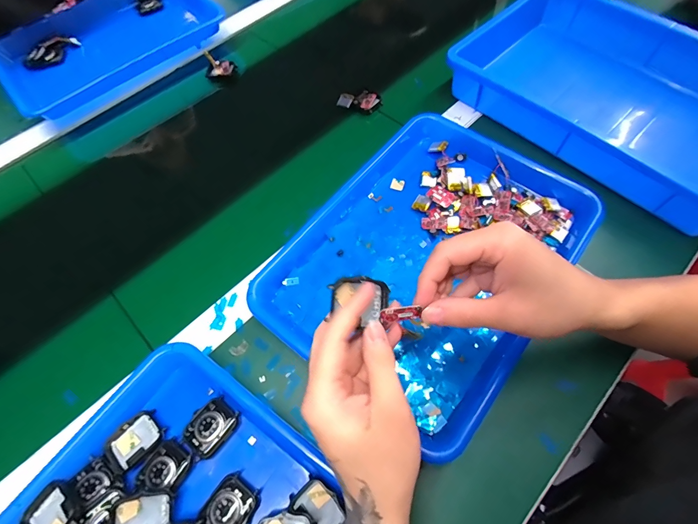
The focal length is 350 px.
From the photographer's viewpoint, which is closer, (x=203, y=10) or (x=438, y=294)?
(x=438, y=294)

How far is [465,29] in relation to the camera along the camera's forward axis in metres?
1.279

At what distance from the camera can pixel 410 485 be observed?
0.208 m

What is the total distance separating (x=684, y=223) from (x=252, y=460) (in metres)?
0.493

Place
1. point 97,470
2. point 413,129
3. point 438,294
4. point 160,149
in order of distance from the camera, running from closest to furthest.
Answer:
point 438,294, point 97,470, point 413,129, point 160,149

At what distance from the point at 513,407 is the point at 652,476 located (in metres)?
0.101

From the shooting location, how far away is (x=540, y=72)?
49.7cm

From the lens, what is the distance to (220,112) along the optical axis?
96.7 centimetres

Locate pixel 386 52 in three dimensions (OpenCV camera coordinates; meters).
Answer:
(0.131, -0.732, 1.210)

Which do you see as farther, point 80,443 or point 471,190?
point 471,190

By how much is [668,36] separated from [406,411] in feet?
1.890

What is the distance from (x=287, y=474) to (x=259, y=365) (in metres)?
0.099

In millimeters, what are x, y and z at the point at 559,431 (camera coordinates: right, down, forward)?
(188, 151, 304)

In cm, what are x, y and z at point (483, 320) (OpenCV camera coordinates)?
(9.0, 3.9, 23.1)

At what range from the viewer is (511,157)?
40.2 cm

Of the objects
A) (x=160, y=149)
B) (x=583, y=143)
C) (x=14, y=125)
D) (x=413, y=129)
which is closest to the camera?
(x=583, y=143)

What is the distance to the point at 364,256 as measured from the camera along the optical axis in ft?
1.273

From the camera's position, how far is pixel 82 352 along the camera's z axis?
1.066 metres

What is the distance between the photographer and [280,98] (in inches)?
40.00

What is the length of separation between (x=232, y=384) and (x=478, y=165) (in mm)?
368

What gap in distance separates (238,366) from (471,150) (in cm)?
36.4

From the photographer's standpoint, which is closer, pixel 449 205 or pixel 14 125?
pixel 449 205

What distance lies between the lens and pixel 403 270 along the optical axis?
0.377 metres
